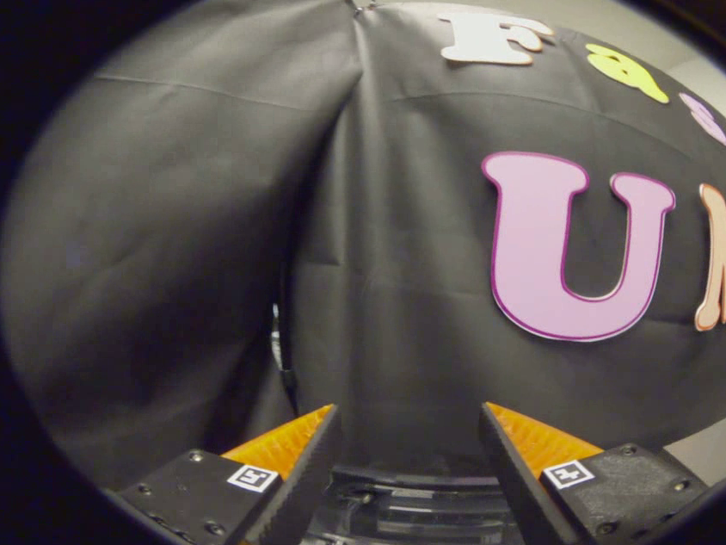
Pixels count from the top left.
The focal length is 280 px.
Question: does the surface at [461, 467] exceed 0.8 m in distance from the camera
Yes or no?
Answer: No

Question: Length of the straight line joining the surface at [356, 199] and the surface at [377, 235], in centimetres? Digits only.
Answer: 6.6

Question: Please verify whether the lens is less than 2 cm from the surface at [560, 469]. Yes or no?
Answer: No

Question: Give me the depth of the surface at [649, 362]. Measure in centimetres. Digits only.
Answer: 24.3

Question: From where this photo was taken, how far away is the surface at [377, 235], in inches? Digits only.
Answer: 15.7

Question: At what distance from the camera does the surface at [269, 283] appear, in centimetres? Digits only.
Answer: 33.2

